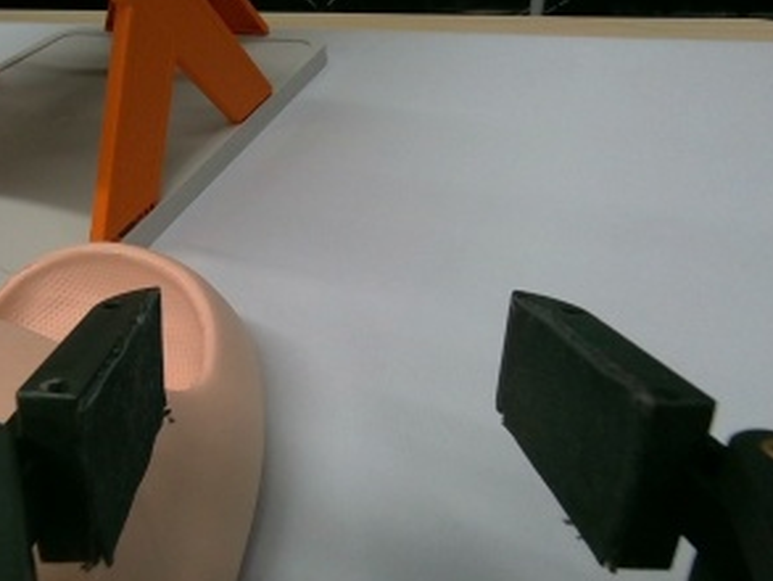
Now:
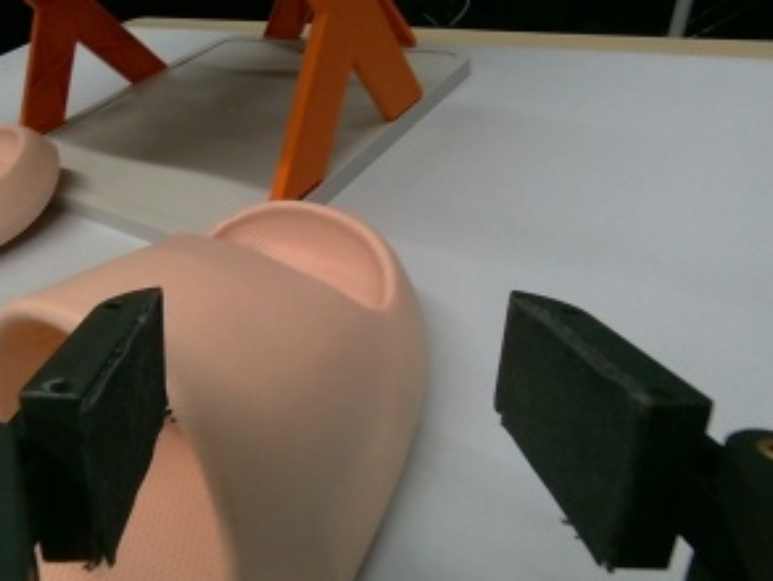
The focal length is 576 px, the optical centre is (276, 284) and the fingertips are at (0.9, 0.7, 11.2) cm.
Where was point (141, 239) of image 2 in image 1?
out of view
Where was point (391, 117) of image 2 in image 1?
[237, 119]
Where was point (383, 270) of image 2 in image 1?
[203, 329]
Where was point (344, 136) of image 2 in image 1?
[181, 145]
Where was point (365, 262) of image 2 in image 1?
[185, 317]
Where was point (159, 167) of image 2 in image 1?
out of view
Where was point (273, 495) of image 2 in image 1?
out of view
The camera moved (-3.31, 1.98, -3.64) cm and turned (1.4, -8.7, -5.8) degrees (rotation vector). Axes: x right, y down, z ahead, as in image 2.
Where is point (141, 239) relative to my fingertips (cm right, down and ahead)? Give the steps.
Match in image 1: out of view, so can't triangulate
Depth by eye ~ 30.4 cm
Right of the camera = (x - centre x) * depth / focal length = (141 - 276) * 30.4 / 576 = -7.1 cm
Down from the camera = (y - centre y) * depth / focal length = (239 - 284) * 30.4 / 576 = -2.4 cm
Offset = (right, down, depth) - fingertips = (-7.1, -2.4, 30.4) - (0.9, 0.7, 11.2) = (-8.0, -3.1, 19.2) cm
Between the fingers? no
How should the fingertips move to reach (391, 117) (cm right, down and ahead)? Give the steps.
Match in image 1: (237, 119)
Lens distortion: small
With the camera's turn undone = (237, 119) rotated by (-1.4, 8.7, 5.8) degrees = (341, 135)
Disparity in x = 341 - 391 = -50 px
Pixels from centre = 341 - 276 = 65 px
Depth = (focal length * move right - pixels from centre * move ahead) / disparity = (576 * (-3.31) - 65 * (-3.64)) / (-50) = (-1906.56 - (-236.6)) / (-50) = -1669.96 / (-50) = 33.4 cm
Right of the camera = (x - centre x) * depth / focal length = (391 - 276) * 33.4 / 576 = 6.7 cm
Down from the camera = (y - centre y) * depth / focal length = (117 - 284) * 33.4 / 576 = -9.7 cm
Offset = (right, down, depth) - fingertips = (6.7, -9.7, 33.4) - (0.9, 0.7, 11.2) = (5.8, -10.4, 22.2) cm
Between the fingers? no
